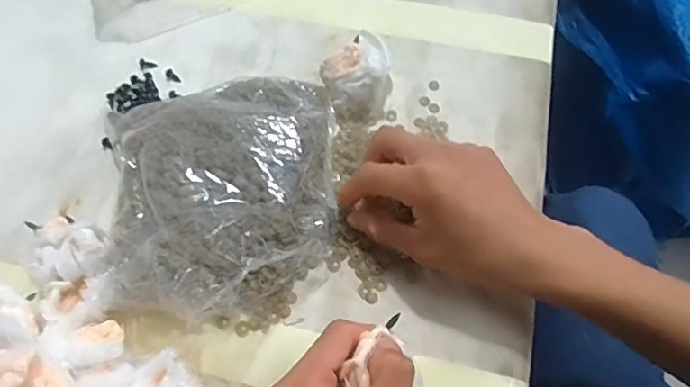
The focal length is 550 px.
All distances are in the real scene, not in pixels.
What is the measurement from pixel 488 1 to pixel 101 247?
382mm

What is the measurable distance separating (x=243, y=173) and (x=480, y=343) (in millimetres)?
198

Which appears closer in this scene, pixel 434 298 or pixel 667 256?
pixel 434 298

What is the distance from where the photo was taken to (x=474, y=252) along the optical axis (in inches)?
12.68

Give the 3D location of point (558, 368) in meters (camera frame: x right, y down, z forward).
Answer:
(0.166, 0.136, 0.423)

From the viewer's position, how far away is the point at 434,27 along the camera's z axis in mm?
478

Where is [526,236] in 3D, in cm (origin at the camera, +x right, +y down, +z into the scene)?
(10.5, 2.5, 31.7)

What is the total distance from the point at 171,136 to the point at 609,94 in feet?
2.121

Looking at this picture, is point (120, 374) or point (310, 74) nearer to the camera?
point (120, 374)

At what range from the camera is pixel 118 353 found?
0.325 meters

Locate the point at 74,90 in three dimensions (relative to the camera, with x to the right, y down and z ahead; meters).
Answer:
(-0.234, -0.089, 0.473)

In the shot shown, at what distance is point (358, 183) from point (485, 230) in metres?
0.085

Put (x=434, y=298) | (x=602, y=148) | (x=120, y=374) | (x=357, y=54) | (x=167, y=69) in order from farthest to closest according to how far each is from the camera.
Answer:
(x=602, y=148)
(x=167, y=69)
(x=357, y=54)
(x=434, y=298)
(x=120, y=374)

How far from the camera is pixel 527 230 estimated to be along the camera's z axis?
1.046 feet

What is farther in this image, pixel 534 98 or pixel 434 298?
pixel 534 98

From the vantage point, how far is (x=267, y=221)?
1.229 ft

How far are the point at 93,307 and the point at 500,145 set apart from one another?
0.311 metres

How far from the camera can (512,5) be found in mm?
485

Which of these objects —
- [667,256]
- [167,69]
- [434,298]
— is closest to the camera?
[434,298]

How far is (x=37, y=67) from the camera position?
48.2 cm

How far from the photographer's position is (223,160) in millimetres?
390

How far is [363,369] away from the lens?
27.5 cm

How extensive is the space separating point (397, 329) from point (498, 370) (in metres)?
0.069
